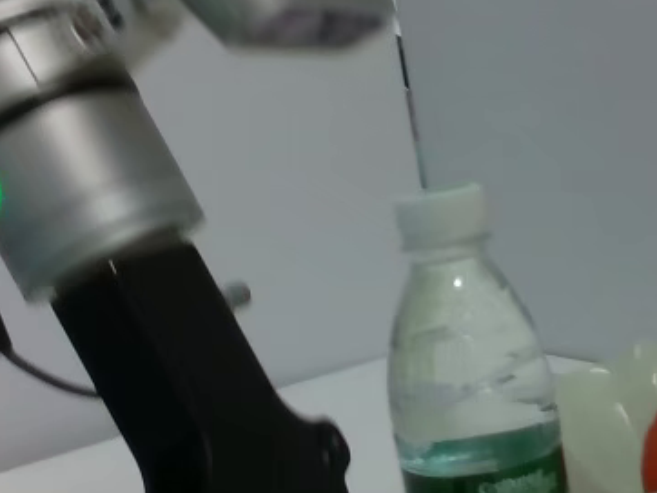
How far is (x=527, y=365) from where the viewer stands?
375 millimetres

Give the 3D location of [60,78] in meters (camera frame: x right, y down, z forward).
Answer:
(-0.076, -0.048, 0.320)

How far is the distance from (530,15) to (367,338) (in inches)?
12.39

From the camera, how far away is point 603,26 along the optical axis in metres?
0.720

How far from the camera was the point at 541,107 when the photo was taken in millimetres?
795

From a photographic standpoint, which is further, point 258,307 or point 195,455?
point 258,307

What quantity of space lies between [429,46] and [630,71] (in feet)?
0.780

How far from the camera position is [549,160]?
802 mm

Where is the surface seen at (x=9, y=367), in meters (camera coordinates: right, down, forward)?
(-0.238, 0.091, 0.847)

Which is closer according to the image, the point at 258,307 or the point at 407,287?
the point at 407,287

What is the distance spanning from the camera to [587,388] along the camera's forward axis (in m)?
0.575

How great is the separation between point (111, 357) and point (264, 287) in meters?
0.593

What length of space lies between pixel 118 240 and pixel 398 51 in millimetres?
663

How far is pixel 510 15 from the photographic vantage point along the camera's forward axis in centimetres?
80.4

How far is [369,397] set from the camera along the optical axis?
825 millimetres

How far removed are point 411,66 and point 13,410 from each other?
0.425 metres

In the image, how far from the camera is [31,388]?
85.2cm

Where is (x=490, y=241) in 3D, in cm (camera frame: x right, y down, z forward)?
(13.3, -0.4, 89.1)

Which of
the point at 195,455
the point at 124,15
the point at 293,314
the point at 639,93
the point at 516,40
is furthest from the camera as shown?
the point at 293,314

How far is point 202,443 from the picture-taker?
30.8 cm

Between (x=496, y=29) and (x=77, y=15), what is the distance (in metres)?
0.541

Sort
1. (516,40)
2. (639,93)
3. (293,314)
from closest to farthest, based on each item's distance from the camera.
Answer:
(639,93) < (516,40) < (293,314)
